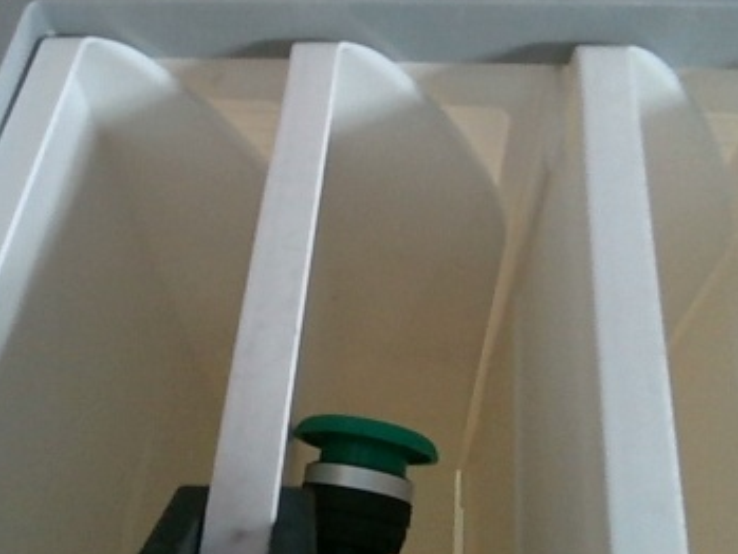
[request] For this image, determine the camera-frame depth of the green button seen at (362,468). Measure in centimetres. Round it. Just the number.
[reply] 22
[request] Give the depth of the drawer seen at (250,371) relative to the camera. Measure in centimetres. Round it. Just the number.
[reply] 16
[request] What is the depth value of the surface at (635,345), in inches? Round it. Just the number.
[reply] 6
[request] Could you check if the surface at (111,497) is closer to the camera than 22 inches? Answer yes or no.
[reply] yes
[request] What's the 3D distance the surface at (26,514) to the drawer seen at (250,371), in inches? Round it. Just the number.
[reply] 3
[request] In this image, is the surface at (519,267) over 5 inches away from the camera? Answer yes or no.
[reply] yes
